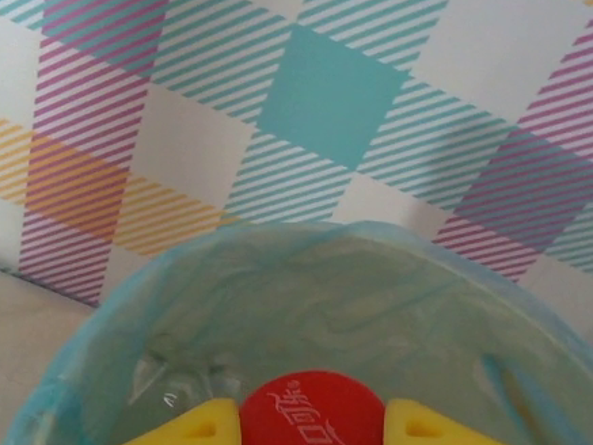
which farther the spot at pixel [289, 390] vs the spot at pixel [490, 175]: the spot at pixel [490, 175]
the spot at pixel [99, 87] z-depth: 16.7 in
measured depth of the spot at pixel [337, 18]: 14.4 in
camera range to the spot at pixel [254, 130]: 16.7 in
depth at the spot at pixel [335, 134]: 16.3 in
